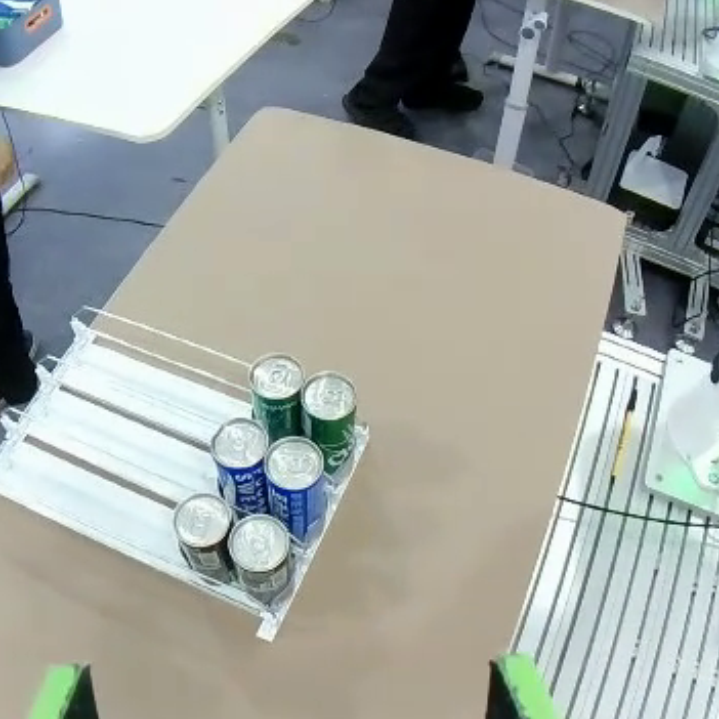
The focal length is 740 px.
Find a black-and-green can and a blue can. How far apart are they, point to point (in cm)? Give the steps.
Black-and-green can: pixel (328, 392), depth ≈ 66.9 cm
Blue can: pixel (298, 484), depth ≈ 62.6 cm
Offset across the image ≈ 8.6 cm
Depth offset = 66.9 − 62.6 = 4.3 cm
Total distance = √(offset across the image² + depth offset²) = √(8.6² + 4.3²) = 9.6 cm
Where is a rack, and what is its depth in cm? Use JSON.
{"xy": [107, 449], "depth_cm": 80.1}
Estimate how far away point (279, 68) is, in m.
2.665
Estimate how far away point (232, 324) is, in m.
0.885
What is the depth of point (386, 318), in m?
0.886
